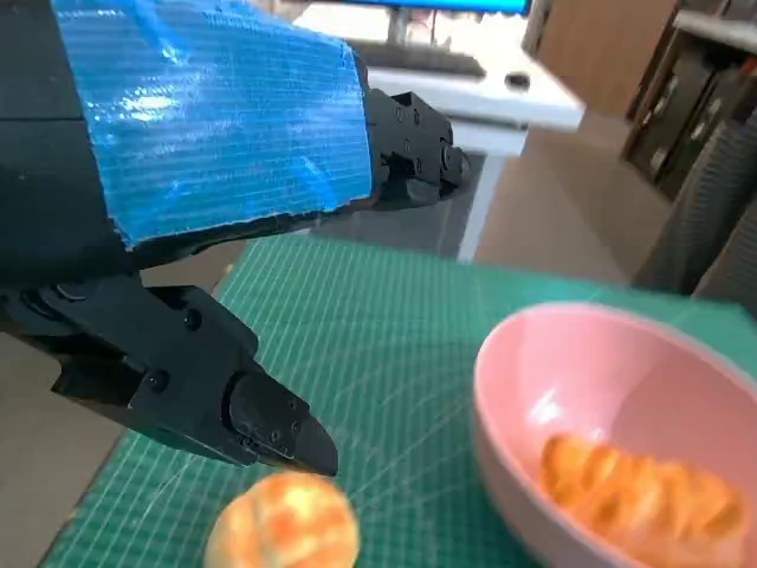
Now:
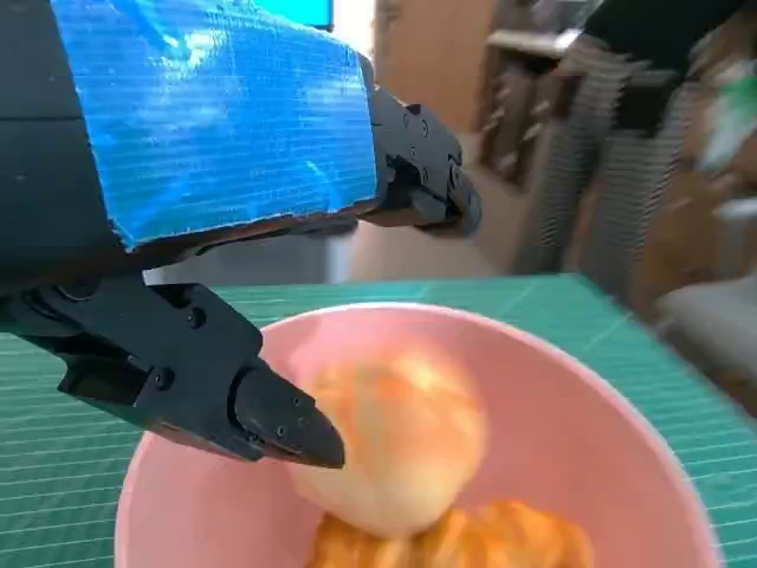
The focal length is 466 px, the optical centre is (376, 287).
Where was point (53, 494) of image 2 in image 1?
[342, 388]
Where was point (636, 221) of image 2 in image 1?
out of view
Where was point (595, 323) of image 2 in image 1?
[747, 359]
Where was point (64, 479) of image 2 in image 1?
[346, 381]
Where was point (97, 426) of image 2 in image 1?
[358, 350]
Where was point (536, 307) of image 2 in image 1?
[692, 332]
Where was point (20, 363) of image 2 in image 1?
[297, 292]
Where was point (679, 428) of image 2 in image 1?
out of view
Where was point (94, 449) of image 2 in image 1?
[360, 365]
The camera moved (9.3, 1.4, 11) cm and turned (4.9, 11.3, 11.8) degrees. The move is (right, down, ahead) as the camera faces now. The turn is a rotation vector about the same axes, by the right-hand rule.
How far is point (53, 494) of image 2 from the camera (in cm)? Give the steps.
In image 1: (342, 388)
Lens distortion: small
With the camera's turn undone = (342, 388) rotated by (-4.9, -11.3, -11.8) degrees = (273, 449)
Disparity in x = 273 - 53 = 220 px
Pixels from centre = 273 - 376 = -103 px
Depth = (focal length * move right - pixels from centre * move ahead) / disparity = (466 * 9.3 - (-103) * 11) / 220 = (4333.8 - (-1133)) / 220 = 5466.8 / 220 = 24.8 cm
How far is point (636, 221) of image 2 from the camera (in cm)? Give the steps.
In image 1: out of view, so can't triangulate
Depth by eye: about 104.5 cm
